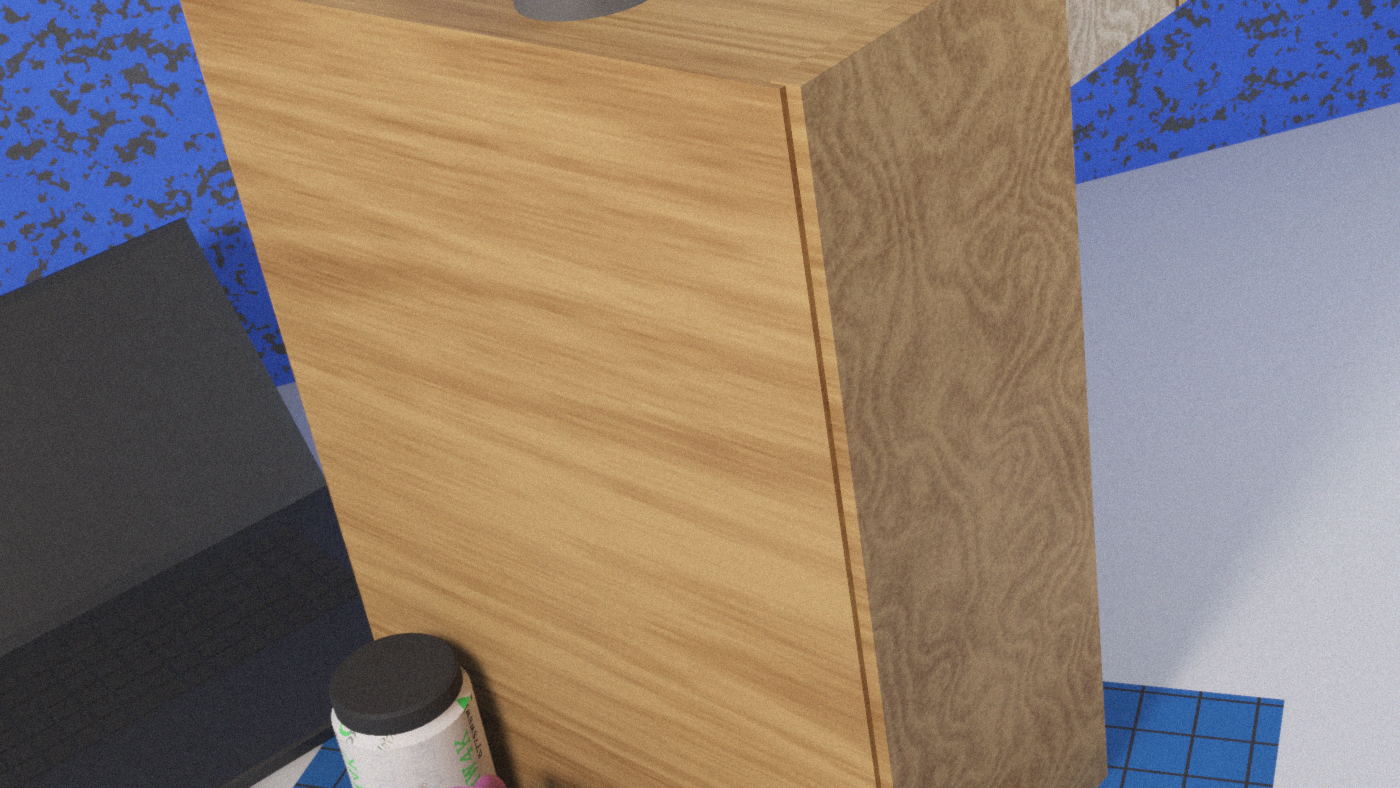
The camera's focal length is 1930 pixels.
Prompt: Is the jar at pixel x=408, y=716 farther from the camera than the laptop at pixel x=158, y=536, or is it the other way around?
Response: laptop

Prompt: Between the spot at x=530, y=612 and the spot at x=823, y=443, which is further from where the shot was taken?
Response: spot at x=530, y=612

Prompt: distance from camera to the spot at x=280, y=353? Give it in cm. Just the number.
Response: 153.6

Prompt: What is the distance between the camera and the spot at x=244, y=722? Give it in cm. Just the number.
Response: 117.2

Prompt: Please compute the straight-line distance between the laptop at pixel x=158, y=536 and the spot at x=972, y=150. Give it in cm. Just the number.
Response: 75.3

